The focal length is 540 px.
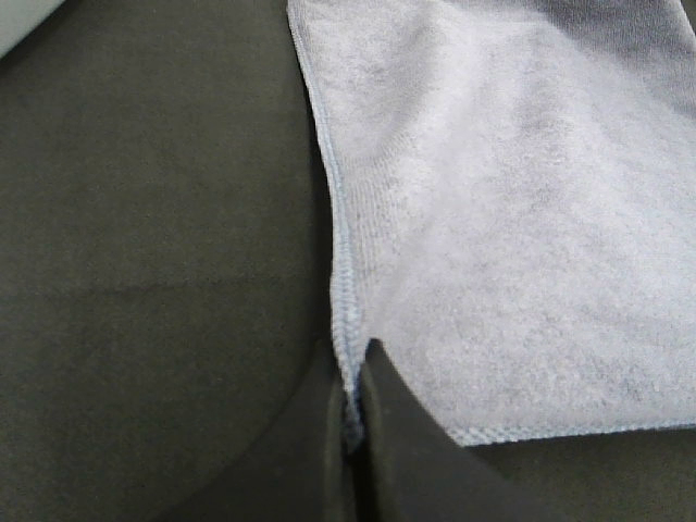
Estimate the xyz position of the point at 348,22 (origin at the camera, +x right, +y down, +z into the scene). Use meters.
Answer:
(0.002, -0.122, 0.305)

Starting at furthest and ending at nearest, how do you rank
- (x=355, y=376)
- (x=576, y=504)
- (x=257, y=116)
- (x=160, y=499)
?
(x=257, y=116) > (x=576, y=504) > (x=160, y=499) > (x=355, y=376)

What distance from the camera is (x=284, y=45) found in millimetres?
309

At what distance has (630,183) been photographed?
0.253 metres

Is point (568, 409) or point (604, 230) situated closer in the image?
point (568, 409)

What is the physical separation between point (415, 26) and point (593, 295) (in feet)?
0.570

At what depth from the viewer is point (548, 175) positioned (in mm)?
247

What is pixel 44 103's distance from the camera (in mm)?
237

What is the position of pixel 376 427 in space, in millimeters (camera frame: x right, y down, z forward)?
(5, 29, 82)

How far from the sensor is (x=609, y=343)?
7.94 inches

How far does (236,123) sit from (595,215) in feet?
0.558

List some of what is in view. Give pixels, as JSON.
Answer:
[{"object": "hem", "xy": [346, 327]}]

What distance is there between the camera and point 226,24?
30.8cm

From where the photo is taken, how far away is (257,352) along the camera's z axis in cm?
19.1

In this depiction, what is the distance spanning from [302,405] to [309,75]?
0.729ft

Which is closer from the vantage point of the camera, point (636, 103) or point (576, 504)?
point (576, 504)

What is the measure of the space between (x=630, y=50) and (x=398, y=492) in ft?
1.041

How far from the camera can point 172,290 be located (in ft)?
0.648
